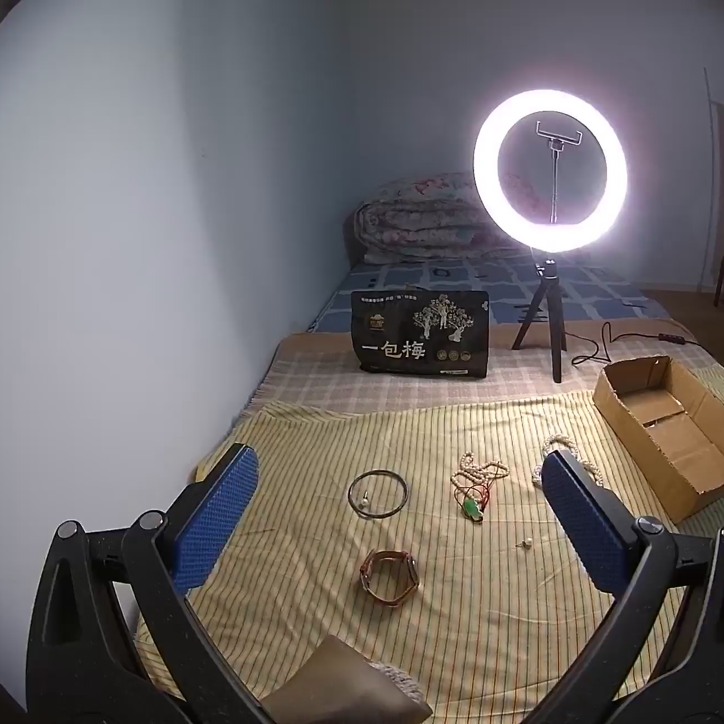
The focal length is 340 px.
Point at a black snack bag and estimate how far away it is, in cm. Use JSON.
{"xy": [421, 334], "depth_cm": 57.8}
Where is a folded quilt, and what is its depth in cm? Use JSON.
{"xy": [424, 223], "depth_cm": 122.3}
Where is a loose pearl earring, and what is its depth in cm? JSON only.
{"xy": [527, 543], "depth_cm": 30.4}
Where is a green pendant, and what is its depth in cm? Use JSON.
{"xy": [477, 485], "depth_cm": 38.8}
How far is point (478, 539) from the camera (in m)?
0.32
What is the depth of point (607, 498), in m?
0.07
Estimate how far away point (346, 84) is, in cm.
119.9
